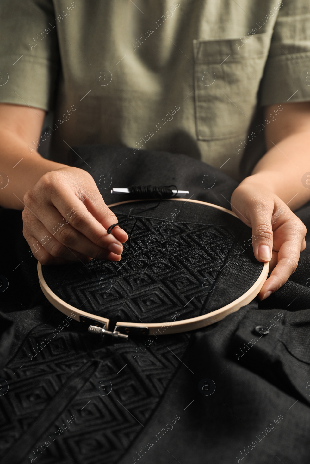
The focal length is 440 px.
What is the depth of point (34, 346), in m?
0.35
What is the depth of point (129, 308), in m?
0.36
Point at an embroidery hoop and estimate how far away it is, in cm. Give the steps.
Location: (155, 326)
Endpoints: (56, 307), (260, 287)
Apparent size = sqrt((260 - 56)**2 + (307 - 287)**2) = 205 px
Physical size ~ 16.8 cm
Distance from the camera = focal length * physical size / apparent size = 440 * 16.8 / 205 = 36.1 cm
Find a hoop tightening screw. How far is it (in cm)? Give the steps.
Location: (106, 332)
Endpoints: (88, 328), (127, 337)
Apparent size = sqrt((127 - 88)**2 + (337 - 328)**2) = 40 px
Physical size ~ 3.2 cm
Distance from the camera = focal length * physical size / apparent size = 440 * 3.2 / 40 = 35.2 cm
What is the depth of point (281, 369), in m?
0.33
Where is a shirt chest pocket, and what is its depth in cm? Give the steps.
Location: (227, 84)
Endpoints: (212, 138), (239, 39)
Apparent size = sqrt((239 - 212)**2 + (138 - 39)**2) = 103 px
Physical size ~ 13.1 cm
Distance from the camera = focal length * physical size / apparent size = 440 * 13.1 / 103 = 56.0 cm
